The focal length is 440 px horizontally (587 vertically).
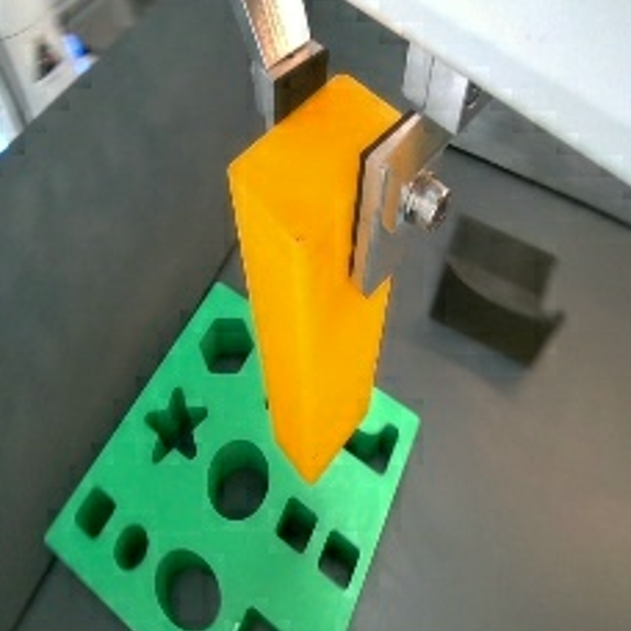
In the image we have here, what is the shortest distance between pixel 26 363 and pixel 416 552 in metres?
0.367

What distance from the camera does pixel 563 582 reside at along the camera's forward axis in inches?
15.29

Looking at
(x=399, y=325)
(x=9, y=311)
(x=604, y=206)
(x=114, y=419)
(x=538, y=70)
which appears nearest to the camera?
(x=538, y=70)

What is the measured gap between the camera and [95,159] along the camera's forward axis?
419mm

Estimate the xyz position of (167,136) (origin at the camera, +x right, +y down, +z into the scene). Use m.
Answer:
(-0.166, -0.150, 0.479)

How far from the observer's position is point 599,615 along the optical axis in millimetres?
378

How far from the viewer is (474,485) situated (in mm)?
424

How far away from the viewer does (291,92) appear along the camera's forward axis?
0.135 metres

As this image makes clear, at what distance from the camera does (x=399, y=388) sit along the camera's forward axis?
1.532 ft

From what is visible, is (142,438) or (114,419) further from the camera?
(114,419)

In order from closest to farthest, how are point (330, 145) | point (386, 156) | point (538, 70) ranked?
point (538, 70), point (386, 156), point (330, 145)

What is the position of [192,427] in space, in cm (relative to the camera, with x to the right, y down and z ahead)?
(-12.2, 8.3, 42.6)

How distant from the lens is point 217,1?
1.765 feet

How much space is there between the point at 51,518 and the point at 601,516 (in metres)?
0.509

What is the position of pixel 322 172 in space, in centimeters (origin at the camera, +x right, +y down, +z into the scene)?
(0.2, -3.2, 13.0)

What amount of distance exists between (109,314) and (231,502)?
18.3 cm

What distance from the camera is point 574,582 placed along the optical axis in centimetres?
38.9

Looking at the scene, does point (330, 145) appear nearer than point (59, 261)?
Yes

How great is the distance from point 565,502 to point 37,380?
0.497 metres

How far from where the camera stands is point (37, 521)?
0.367 meters

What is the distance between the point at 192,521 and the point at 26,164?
0.906 ft

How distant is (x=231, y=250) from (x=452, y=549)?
35.1 cm

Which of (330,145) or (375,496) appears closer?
(330,145)
